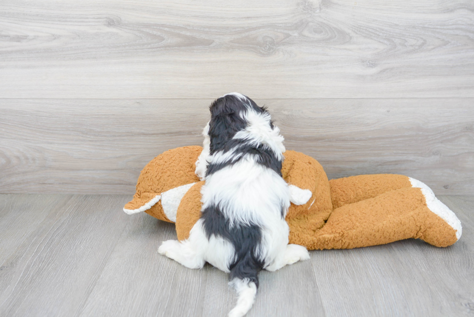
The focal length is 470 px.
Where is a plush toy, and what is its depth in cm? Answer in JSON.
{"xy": [314, 214], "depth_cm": 85.1}
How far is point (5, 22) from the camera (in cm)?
96.6
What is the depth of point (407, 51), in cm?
95.9
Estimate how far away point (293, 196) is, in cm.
79.3
